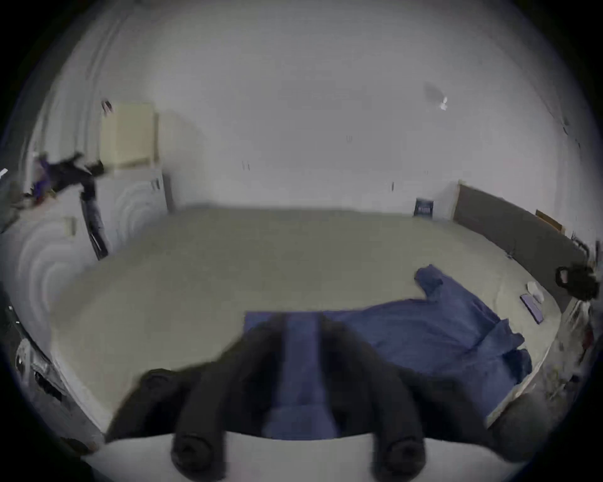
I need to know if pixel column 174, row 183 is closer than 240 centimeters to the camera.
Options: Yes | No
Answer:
Yes
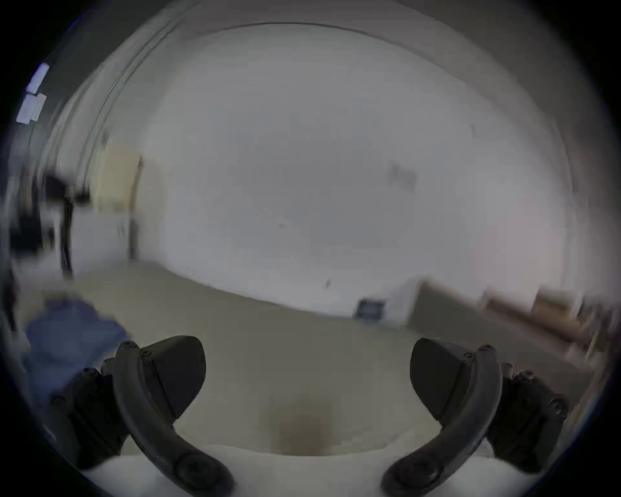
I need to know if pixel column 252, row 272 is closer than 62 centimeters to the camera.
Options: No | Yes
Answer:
No
